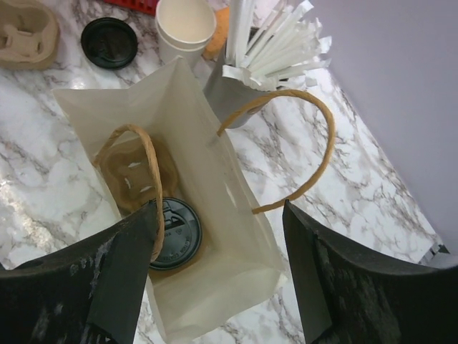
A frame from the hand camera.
Query: What distance is the twine handle at pixel 260,102 from the camera at?
Result: Roughly 20.6 centimetres from the viewpoint.
Query: Which one is deeper in the image, the bag at pixel 237,272 or the brown cup carrier at pixel 29,26?
Result: I'd go with the brown cup carrier.
Query: What's the black lid at pixel 109,39's width?
Result: About 9.0 centimetres.
Query: Please tell me the depth of the black lid at pixel 109,39 as seen from the camera.
Result: The black lid at pixel 109,39 sits about 48.7 centimetres away.
Query: dist the black lid at pixel 109,39 to the brown cup carrier at pixel 29,26?
Result: Somewhere around 11.5 centimetres.
